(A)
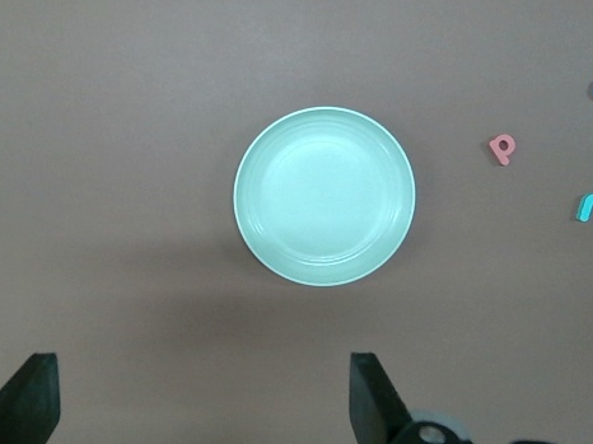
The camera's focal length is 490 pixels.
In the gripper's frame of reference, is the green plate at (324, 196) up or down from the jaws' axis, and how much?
up: 6 millimetres
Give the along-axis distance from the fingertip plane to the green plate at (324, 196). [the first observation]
about 394 millimetres
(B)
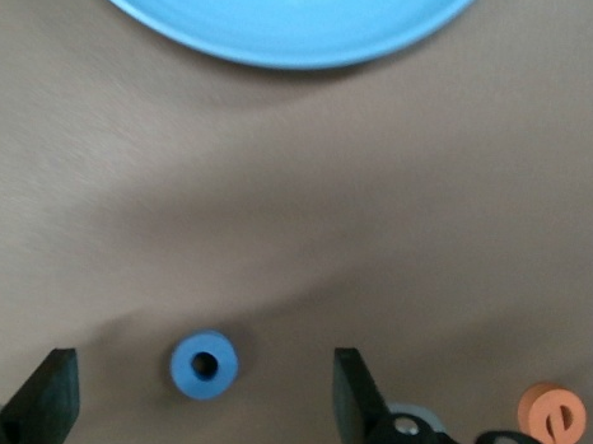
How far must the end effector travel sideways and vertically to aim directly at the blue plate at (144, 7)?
left: 23 millimetres / up: 122 millimetres
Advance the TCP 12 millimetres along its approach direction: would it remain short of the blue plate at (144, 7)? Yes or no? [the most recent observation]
yes
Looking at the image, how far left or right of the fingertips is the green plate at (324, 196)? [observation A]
right: 109 millimetres
